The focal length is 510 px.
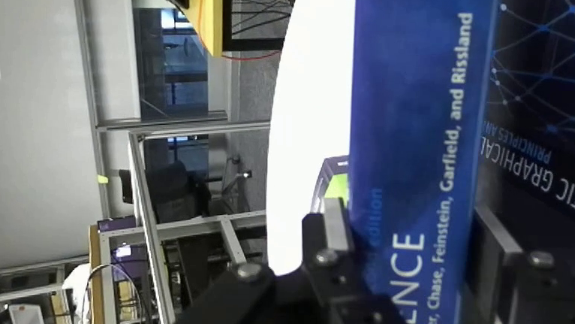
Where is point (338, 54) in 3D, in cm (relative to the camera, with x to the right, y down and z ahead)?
(6.1, -12.6, 60.3)

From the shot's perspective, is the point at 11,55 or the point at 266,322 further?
the point at 11,55

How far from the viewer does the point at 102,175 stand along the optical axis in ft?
13.867

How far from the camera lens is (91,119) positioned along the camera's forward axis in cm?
403.7

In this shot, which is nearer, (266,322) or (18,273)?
(266,322)

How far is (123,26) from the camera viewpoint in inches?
152.92

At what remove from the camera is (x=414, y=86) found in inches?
5.14

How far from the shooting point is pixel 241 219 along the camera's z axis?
2991 millimetres

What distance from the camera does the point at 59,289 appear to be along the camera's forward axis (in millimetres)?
4235

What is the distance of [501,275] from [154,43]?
4140 millimetres

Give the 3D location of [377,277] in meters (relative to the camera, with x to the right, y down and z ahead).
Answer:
(0.026, 0.033, 0.146)

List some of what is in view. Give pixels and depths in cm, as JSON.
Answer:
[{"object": "thick blue book", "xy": [423, 86], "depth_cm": 13.0}]

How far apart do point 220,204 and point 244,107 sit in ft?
2.452

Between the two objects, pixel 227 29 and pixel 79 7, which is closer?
pixel 227 29

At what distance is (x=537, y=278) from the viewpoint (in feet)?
0.372

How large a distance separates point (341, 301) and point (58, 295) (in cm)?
469.8

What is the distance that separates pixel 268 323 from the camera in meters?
0.115

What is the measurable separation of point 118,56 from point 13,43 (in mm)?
697
